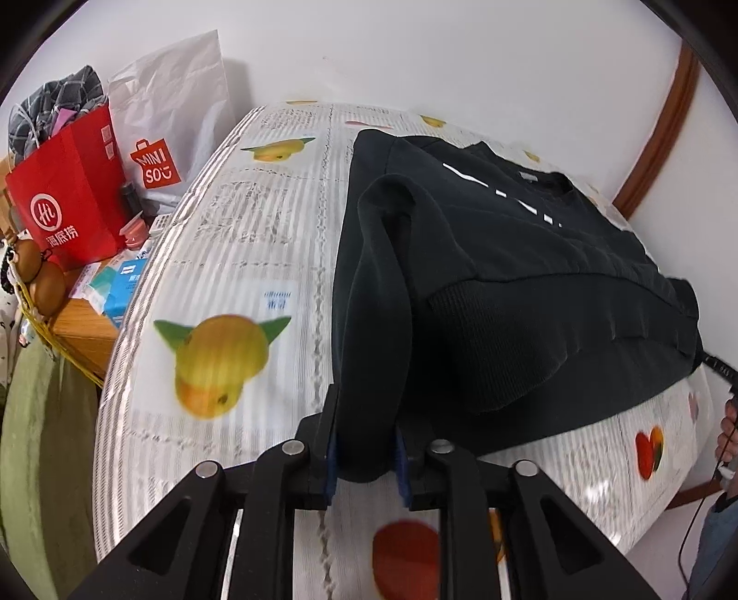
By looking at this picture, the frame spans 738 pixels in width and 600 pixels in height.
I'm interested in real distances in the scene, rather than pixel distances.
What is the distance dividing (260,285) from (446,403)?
12.9 centimetres

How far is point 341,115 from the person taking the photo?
36.2cm

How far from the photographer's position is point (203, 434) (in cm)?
11.5

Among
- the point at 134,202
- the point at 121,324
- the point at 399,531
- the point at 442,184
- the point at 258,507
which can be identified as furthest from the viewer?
the point at 134,202

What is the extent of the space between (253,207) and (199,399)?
0.518 ft

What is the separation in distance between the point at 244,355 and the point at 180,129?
1.383ft

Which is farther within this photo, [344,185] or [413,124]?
[413,124]

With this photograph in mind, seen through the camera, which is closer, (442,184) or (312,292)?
(312,292)

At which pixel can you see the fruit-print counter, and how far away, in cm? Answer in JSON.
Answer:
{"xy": [221, 258], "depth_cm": 17.6}

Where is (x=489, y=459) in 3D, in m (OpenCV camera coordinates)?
(0.065, 0.072, 0.127)

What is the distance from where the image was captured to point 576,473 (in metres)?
0.126

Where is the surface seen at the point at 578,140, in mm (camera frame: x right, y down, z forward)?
(517, -437, 436)

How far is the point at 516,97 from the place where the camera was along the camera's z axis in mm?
382

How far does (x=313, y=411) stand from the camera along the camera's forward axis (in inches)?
5.26

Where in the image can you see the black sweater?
[530,258]

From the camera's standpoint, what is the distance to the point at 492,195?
256mm

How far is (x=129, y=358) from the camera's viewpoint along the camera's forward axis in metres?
0.126

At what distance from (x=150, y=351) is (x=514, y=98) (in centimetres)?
68.5

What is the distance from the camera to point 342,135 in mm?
308
